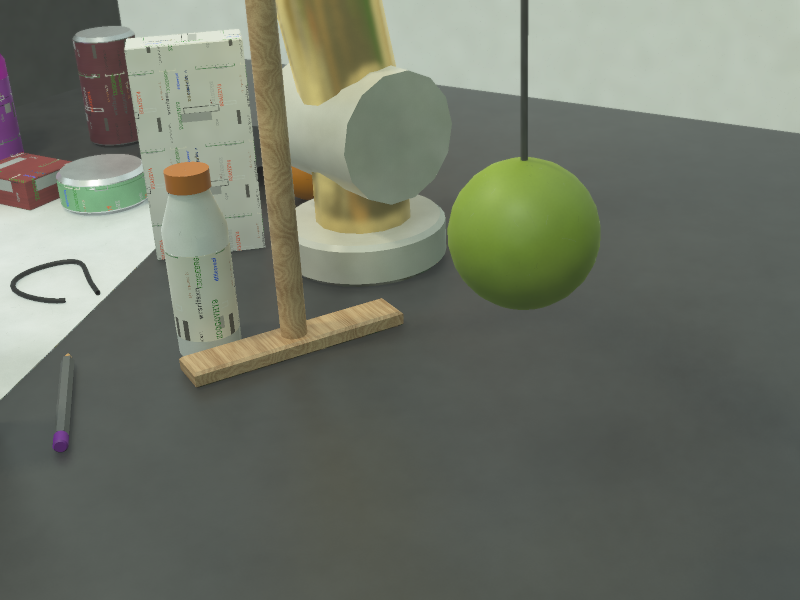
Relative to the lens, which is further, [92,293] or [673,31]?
[673,31]

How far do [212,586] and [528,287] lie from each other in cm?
23.1

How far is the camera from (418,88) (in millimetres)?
830

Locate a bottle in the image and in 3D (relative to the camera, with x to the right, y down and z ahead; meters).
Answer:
[198,261], at (-0.135, -0.026, 0.737)

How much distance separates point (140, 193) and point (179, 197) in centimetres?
33.8

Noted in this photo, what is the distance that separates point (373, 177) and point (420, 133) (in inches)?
2.06

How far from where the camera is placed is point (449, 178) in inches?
42.63

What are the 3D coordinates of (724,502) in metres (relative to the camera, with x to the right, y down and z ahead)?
(0.176, 0.110, 0.597)

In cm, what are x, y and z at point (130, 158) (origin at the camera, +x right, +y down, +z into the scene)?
(-26.2, -13.8, 107.3)

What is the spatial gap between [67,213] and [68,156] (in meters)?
0.185

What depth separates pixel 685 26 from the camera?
400.2cm

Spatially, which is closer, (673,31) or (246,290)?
(246,290)

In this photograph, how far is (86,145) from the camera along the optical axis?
1239 mm

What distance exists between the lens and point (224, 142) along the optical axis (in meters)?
0.898

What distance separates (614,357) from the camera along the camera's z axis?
2.447ft

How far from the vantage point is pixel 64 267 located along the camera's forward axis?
928mm

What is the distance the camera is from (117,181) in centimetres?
102.4

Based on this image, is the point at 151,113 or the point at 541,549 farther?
the point at 151,113
